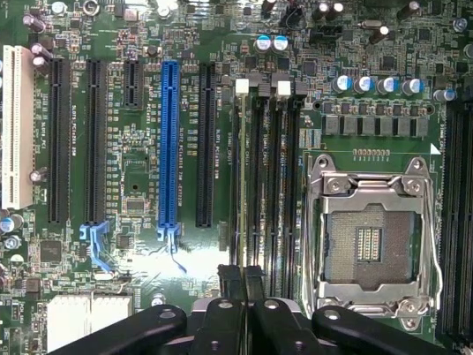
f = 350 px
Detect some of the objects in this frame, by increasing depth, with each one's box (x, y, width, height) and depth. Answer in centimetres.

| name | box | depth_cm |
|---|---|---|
| white expansion slot | [2, 46, 32, 163] | 18.4 |
| silver cylindrical capacitor | [31, 42, 22, 18] | 18.7 |
| silver cylindrical capacitor | [22, 14, 24, 19] | 18.8 |
| black expansion slot | [85, 60, 23, 163] | 19.3 |
| black RAM slot | [48, 58, 23, 166] | 19.4 |
| black RAM slot | [124, 60, 20, 50] | 19.4 |
| blue expansion slot | [157, 61, 23, 180] | 19.5 |
| black RAM slot | [196, 63, 20, 165] | 19.6 |
| silver cylindrical capacitor | [353, 77, 20, 17] | 19.7 |
| silver cylindrical capacitor | [332, 75, 20, 18] | 19.7 |
| silver cylindrical capacitor | [402, 79, 21, 17] | 19.7 |
| silver cylindrical capacitor | [376, 77, 22, 17] | 19.7 |

